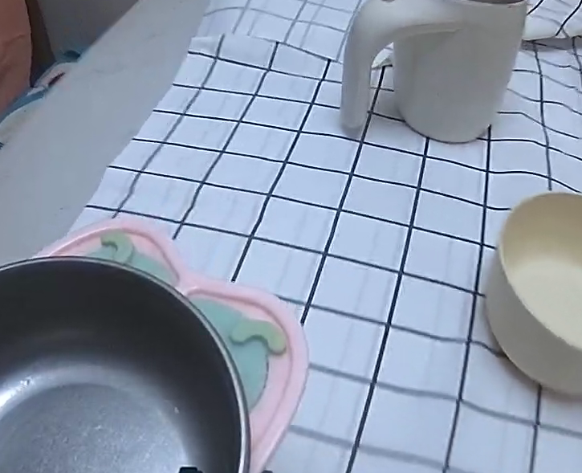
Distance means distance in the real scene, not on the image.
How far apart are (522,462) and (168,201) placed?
0.883ft

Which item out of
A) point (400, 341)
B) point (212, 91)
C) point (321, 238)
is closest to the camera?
point (400, 341)

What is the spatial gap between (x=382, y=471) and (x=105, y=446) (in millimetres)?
156

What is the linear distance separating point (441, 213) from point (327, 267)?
8.9 centimetres

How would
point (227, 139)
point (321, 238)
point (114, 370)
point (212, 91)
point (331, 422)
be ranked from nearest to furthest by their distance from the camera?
1. point (114, 370)
2. point (331, 422)
3. point (321, 238)
4. point (227, 139)
5. point (212, 91)

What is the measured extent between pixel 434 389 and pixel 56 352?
0.200 metres

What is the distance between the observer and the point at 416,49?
38.2cm

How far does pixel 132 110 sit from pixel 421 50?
0.751 feet

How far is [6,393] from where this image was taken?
16.7 centimetres

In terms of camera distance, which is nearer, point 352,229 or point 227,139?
point 352,229

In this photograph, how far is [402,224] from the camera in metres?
0.375

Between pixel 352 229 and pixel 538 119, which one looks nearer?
pixel 352 229

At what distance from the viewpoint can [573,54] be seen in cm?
53.9

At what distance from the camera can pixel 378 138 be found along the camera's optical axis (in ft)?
1.424

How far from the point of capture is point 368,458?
0.273 metres

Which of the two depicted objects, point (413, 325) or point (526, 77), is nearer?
point (413, 325)

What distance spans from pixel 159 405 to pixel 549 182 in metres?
0.337

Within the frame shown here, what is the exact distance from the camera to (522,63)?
0.512 metres

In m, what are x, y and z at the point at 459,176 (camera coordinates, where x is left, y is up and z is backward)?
(-0.118, 0.045, -0.408)

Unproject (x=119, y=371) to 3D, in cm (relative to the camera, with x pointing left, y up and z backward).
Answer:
(5.1, -3.9, -16.9)

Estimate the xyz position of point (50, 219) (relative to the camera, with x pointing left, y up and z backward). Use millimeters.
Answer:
(162, 15, -384)

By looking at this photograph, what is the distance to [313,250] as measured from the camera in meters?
0.360

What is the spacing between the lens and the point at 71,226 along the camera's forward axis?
0.379 m
